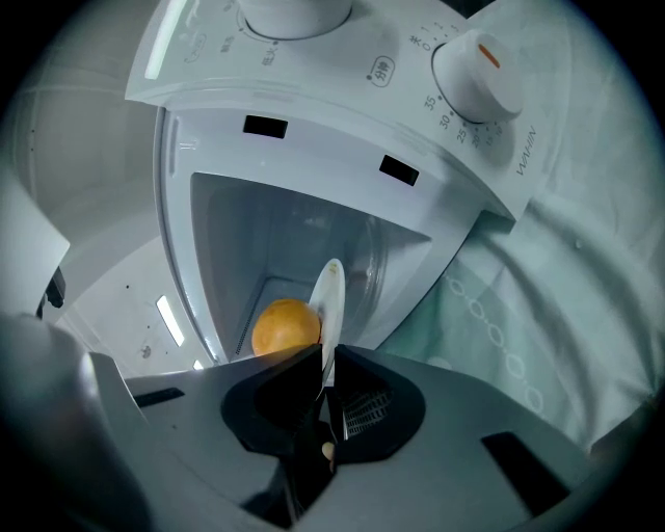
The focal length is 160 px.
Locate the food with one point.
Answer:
[286, 327]

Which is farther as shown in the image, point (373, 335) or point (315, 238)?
point (315, 238)

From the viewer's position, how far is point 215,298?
15.0 cm

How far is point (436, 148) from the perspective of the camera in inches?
2.62

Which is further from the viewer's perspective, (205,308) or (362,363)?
(205,308)

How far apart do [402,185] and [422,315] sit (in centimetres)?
13.7

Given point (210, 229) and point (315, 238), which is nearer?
point (210, 229)

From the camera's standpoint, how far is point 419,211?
9.2cm

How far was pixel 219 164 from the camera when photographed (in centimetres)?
6.8

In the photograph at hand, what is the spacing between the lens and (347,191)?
0.275ft

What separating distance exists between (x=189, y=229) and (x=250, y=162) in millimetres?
66

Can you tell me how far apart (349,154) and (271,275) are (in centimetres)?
41.5

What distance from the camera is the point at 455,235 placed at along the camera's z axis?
105mm

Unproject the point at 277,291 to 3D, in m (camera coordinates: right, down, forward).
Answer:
(-0.148, 0.064, 0.419)

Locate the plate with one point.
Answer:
(329, 301)

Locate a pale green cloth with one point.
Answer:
(519, 301)

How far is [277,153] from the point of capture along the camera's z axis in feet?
0.227

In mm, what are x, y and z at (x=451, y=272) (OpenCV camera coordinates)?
(116, 4, 130)

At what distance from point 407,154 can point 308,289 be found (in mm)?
412

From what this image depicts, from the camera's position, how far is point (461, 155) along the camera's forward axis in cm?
6.7
